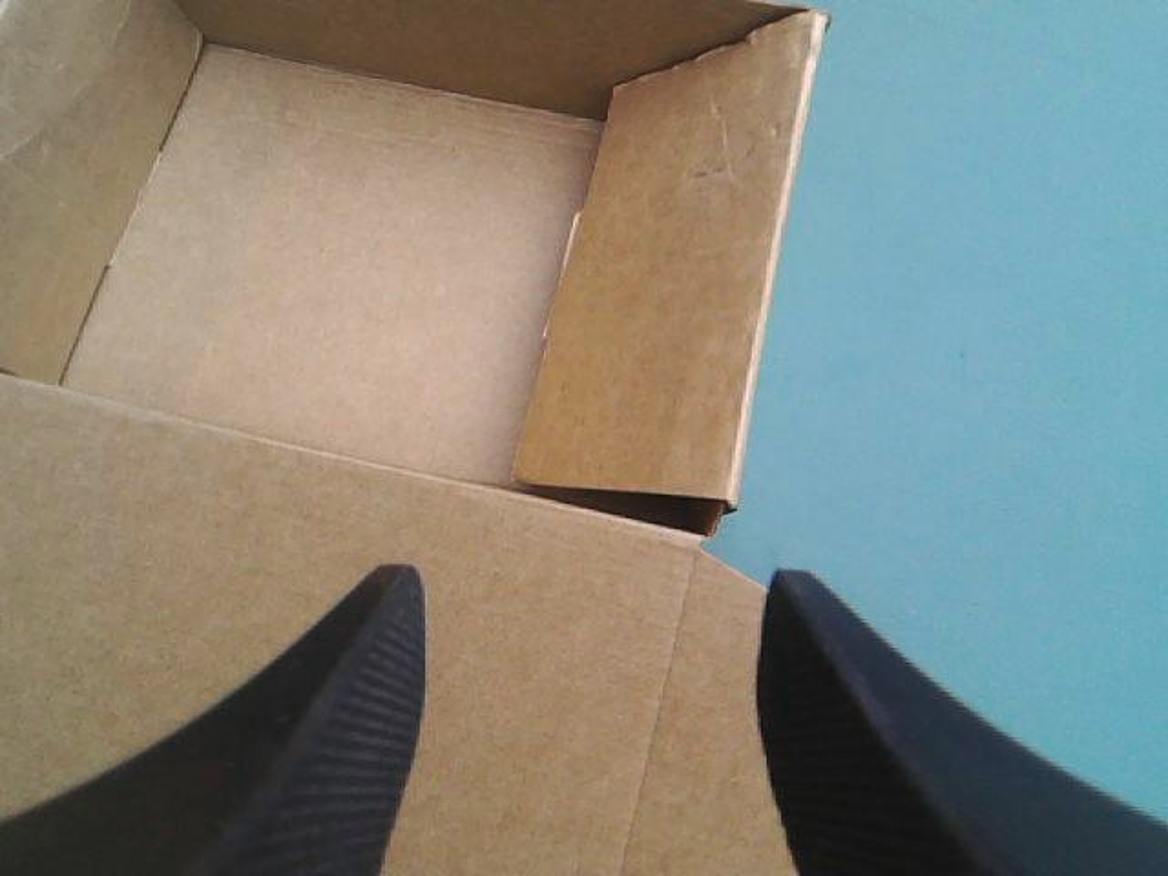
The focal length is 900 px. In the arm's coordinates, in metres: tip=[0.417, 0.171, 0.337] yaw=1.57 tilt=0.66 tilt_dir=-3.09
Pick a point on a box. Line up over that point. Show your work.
Box: pixel (378, 281)
Where the gripper would land: (603, 656)
Offset right in the picture ≈ -0.102 m
Offset up in the picture ≈ 0.158 m
Picture right, in the arm's axes = (cos(yaw), sin(yaw)) = (cos(1.57), sin(1.57)) = (0.001, 1.000)
Picture up, in the arm's axes = (-sin(yaw), cos(yaw)) = (-1.000, 0.001)
Move = offset right · picture right + offset up · picture up = -0.102 · (0.001, 1.000) + 0.158 · (-1.000, 0.001) = (-0.158, -0.102) m
Target = tip + move = (0.417, 0.171) + (-0.158, -0.102) = (0.259, 0.069) m
Distance to move = √((-0.158)² + (-0.102)²) = 0.188 m
Lined up before moving (within 0.02 m)? 0.188 ≥ 0.02, so no
